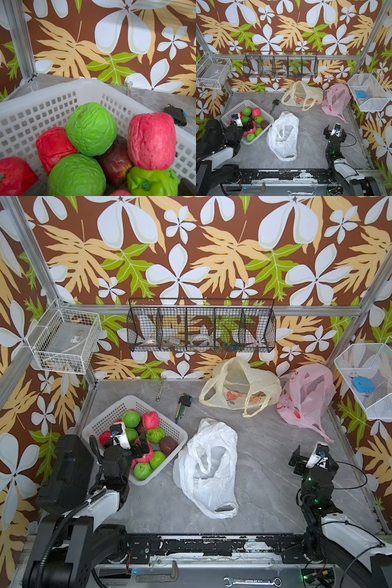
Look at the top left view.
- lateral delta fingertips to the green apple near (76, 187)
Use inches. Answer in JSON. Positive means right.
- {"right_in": -1.5}
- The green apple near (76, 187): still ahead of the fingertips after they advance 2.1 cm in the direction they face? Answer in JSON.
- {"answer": true}
